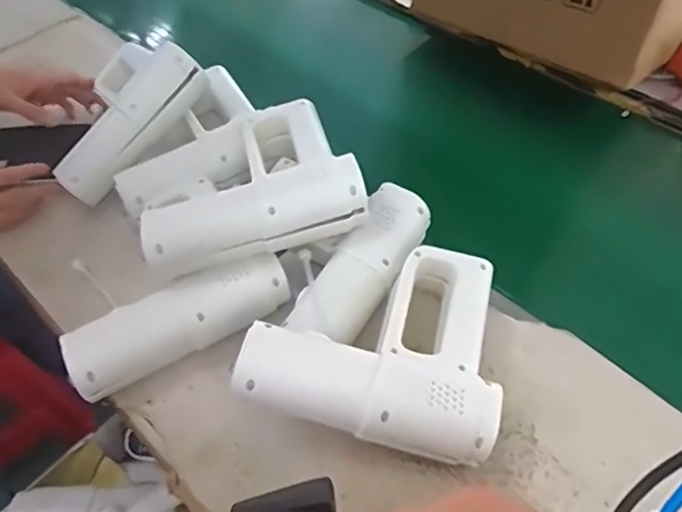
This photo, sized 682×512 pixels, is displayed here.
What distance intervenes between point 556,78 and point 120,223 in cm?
64.9

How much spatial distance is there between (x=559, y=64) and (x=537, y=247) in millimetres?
372

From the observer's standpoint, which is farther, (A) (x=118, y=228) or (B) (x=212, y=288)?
(A) (x=118, y=228)

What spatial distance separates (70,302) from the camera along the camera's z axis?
62.8cm

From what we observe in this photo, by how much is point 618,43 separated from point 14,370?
1099 millimetres

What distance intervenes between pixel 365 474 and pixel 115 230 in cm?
37.5

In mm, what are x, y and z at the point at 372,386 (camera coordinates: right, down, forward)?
(25, 103, 438)

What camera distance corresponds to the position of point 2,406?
1357mm

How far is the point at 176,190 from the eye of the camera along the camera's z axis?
2.037 ft

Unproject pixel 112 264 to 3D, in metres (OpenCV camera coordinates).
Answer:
(-0.263, 0.009, 0.641)

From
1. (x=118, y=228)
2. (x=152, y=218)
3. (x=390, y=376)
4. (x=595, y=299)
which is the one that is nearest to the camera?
(x=390, y=376)

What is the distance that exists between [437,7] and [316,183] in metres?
0.505

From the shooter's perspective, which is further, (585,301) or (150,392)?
(585,301)

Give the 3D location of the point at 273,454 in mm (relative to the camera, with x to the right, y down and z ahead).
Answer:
(-58, 171, 480)

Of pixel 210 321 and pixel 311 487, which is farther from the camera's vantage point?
pixel 210 321

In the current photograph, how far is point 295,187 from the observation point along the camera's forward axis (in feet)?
1.701

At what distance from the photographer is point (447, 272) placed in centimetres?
52.9

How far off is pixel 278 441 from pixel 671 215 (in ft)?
2.483

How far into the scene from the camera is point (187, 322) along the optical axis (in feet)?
1.717

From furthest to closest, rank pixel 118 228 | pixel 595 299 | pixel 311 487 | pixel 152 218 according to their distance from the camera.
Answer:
pixel 595 299, pixel 118 228, pixel 152 218, pixel 311 487

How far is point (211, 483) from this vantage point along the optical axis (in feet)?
1.549

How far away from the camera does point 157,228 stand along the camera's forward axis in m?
0.506

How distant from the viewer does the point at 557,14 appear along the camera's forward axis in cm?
74.0
